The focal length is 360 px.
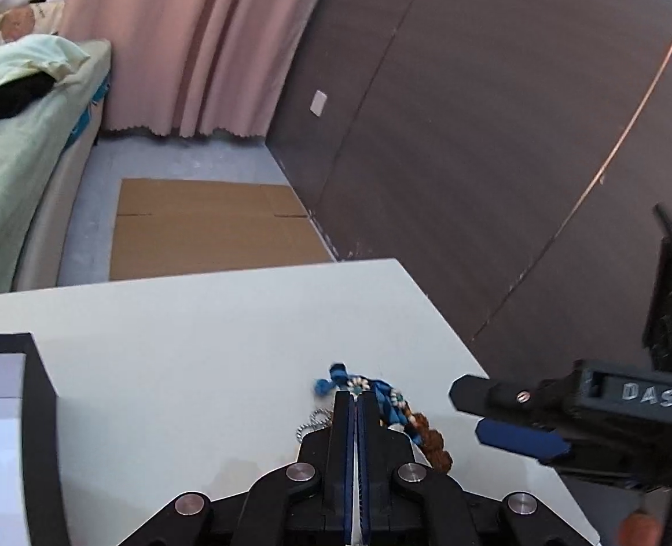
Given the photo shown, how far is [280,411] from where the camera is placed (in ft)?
0.696

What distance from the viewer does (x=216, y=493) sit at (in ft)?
0.513

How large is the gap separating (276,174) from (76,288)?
4.382 feet

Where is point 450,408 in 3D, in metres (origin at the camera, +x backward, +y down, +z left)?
(-0.257, 0.106, -0.091)

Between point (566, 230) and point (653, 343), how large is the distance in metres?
0.435

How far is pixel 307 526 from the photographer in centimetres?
6.1

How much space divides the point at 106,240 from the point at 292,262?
1.846 ft

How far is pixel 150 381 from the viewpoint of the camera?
7.59 inches

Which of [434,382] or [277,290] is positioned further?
[277,290]

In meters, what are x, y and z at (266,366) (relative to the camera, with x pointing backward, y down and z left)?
(-0.234, 0.063, 0.048)

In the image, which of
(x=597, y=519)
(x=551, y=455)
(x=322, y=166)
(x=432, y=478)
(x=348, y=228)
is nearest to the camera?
(x=432, y=478)

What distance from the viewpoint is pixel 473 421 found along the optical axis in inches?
9.93

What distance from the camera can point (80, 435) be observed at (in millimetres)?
147

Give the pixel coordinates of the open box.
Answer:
(43,428)

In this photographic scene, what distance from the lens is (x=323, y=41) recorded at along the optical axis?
1.228 meters

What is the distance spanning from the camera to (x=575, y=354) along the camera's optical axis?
1.655 ft

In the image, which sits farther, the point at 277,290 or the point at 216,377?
the point at 277,290

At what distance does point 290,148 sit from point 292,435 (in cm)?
140.7
